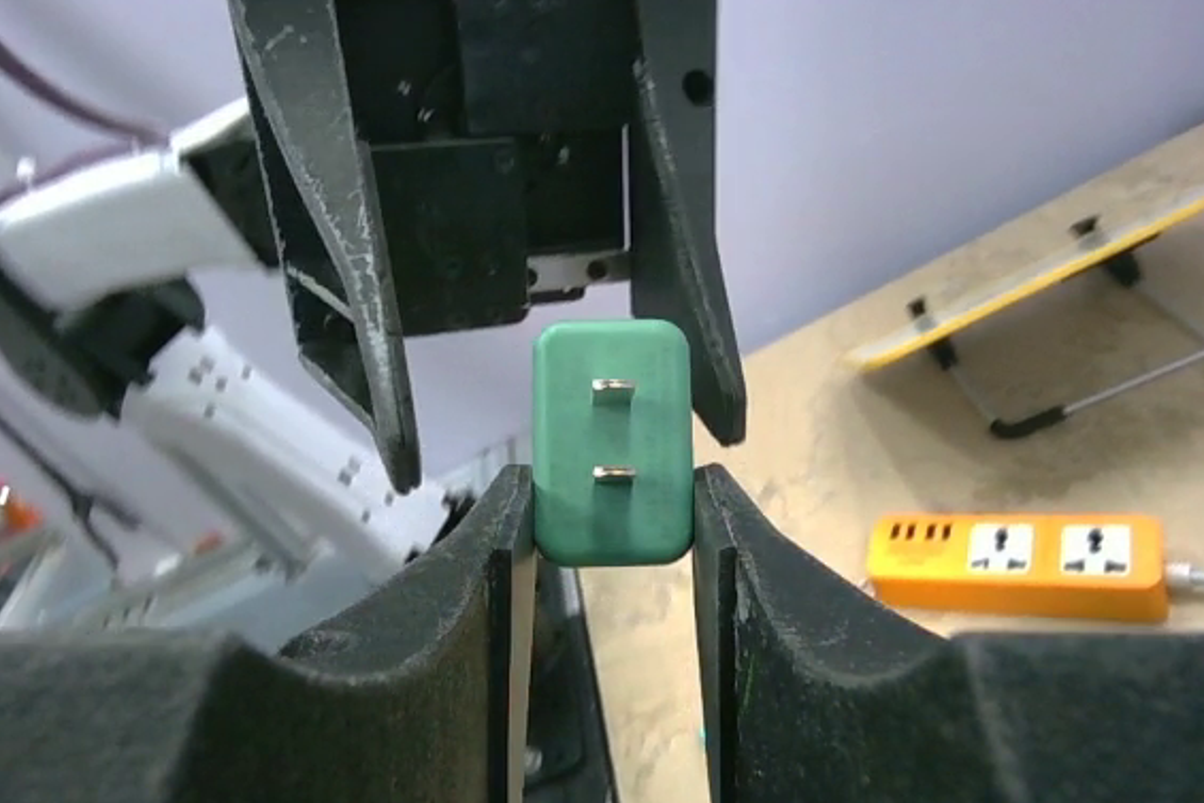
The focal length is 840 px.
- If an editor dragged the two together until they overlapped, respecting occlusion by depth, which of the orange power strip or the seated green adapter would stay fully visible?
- the seated green adapter
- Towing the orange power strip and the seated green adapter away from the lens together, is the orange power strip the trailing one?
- no
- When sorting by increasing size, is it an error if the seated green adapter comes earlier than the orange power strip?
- no
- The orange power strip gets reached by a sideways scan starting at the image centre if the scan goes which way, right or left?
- right
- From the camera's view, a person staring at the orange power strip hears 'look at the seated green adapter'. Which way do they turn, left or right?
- left
